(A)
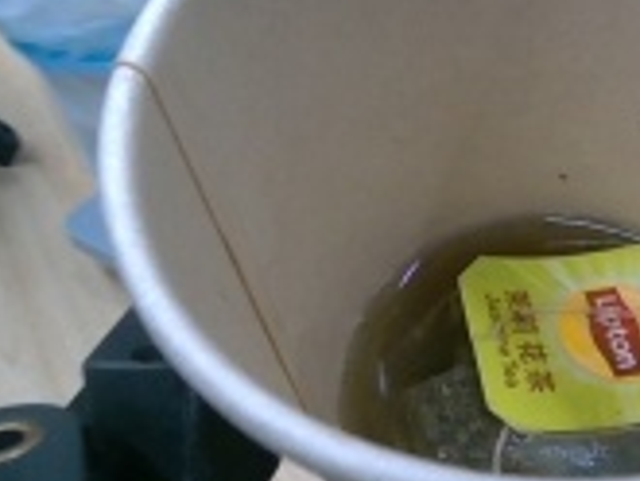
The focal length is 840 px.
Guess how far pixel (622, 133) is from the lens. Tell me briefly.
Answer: Roughly 0.109m.
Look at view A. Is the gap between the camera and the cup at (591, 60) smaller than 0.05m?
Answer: no
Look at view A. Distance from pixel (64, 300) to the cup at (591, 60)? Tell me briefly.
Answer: Somewhere around 0.357m.
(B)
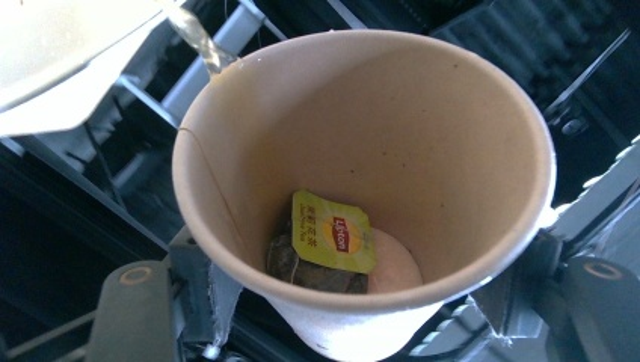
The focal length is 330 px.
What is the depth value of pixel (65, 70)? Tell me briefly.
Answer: Estimated at 0.315m.
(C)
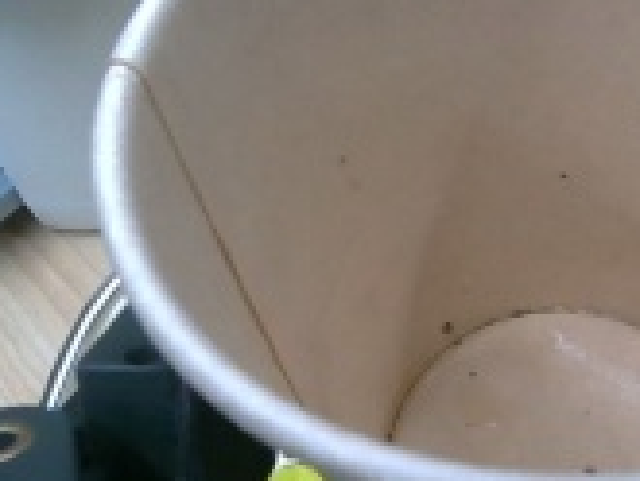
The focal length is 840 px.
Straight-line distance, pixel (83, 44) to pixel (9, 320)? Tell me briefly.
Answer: Just about 0.119m.
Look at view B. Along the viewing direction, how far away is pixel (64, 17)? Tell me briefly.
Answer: Looks like 0.268m.
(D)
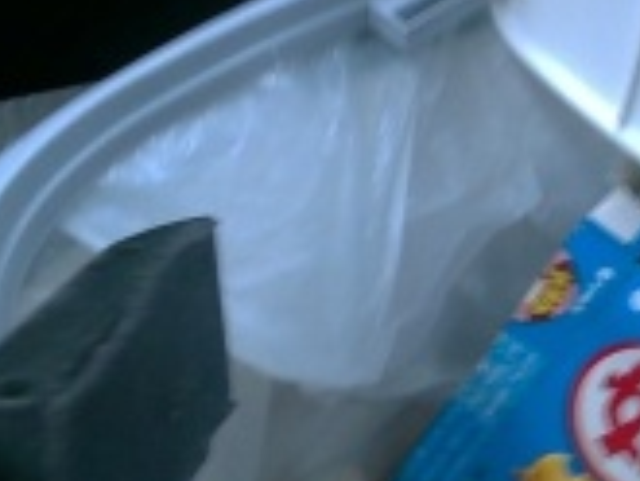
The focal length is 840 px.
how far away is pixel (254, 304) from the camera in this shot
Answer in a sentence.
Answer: The camera is 0.191m from pixel (254, 304).
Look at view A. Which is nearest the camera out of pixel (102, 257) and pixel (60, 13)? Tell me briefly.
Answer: Should be pixel (60, 13).
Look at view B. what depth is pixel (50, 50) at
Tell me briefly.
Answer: 0.282m or so.
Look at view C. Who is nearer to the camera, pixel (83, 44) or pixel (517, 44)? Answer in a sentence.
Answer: Pixel (517, 44) is nearer.
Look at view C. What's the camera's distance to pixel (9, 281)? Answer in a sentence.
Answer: I'd say 0.381m.
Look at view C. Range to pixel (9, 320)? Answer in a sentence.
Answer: Pixel (9, 320) sits about 0.368m away.
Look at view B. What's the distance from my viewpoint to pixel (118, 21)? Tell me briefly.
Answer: 0.328m or so.
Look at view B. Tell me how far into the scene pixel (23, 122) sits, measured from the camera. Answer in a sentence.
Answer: That's 0.322m.
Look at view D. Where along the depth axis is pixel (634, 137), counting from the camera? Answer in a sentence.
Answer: Pixel (634, 137) sits about 0.168m away.
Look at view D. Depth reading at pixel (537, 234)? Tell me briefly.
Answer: 0.229m.
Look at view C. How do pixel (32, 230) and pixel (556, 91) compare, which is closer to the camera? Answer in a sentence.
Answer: It's pixel (556, 91).
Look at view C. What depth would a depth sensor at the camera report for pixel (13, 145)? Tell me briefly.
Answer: Estimated at 0.352m.
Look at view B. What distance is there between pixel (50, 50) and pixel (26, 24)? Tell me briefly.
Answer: Best guess: 0.039m.
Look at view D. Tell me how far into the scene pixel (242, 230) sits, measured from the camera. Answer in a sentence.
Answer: It's 0.184m away.
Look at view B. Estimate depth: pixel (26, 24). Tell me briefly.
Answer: 0.245m from the camera.
